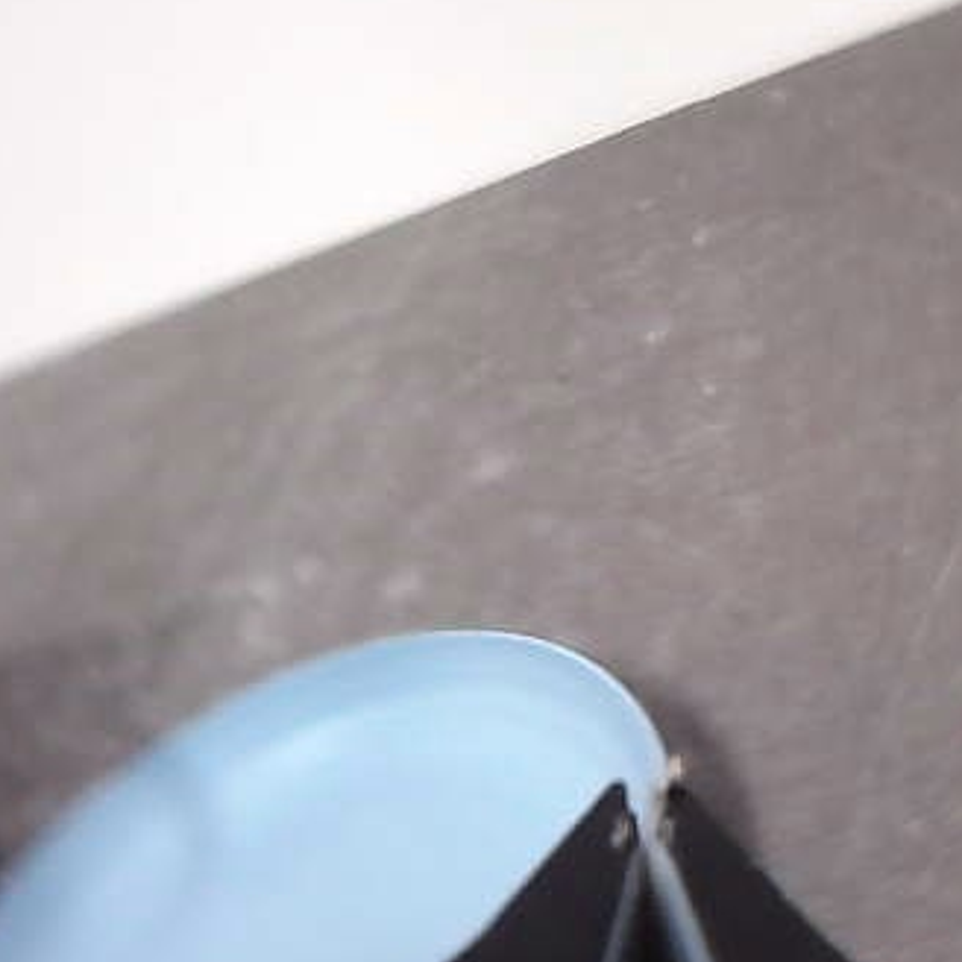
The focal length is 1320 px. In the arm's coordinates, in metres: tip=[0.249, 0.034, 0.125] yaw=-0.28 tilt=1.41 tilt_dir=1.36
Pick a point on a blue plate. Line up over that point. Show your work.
Blue plate: pixel (300, 860)
Going straight down, the gripper lands: below the image
Error right in the image ~ -0.140 m
Error up in the image ~ 0.151 m
Image right, in the arm's axes = (cos(yaw), sin(yaw)) = (cos(-0.28), sin(-0.28)) = (0.961, -0.276)
Image up, in the arm's axes = (-sin(yaw), cos(yaw)) = (0.276, 0.961)
Move = error right * image right + error up * image up = -0.140 * (0.961, -0.276) + 0.151 * (0.276, 0.961) = (-0.093, 0.184) m
New position = tip + move = (0.249, 0.034) + (-0.093, 0.184) = (0.156, 0.218) m
Length of the move = sqrt((-0.093)**2 + 0.184**2) = 0.206 m
Lined up before moving (within 0.02 m)? 0.206 >= 0.02, so no
